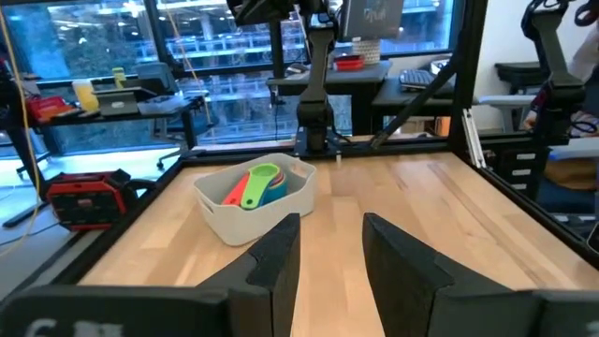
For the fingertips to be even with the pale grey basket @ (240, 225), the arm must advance thirty-two centimetres.
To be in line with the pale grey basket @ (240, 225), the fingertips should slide eleven centimetres to the left.
